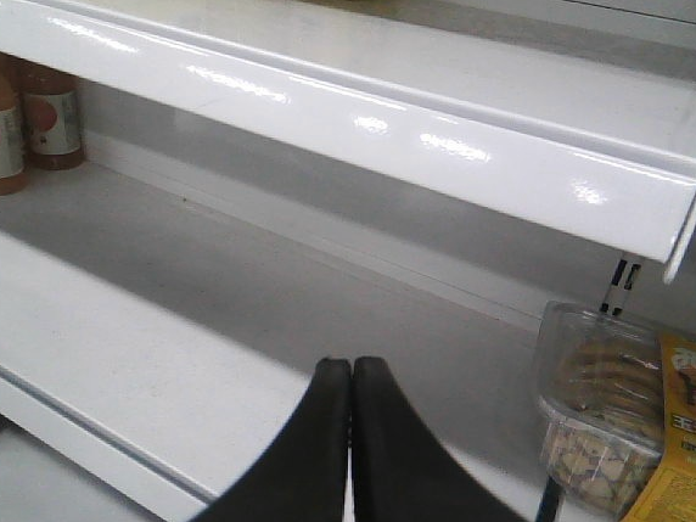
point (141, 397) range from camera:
19.7 inches.
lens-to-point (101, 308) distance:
23.4 inches.
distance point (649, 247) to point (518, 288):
16.9 inches.
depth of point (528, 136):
8.4 inches.
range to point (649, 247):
7.9 inches.
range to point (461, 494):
2.8 inches.
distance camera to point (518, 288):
24.5 inches.
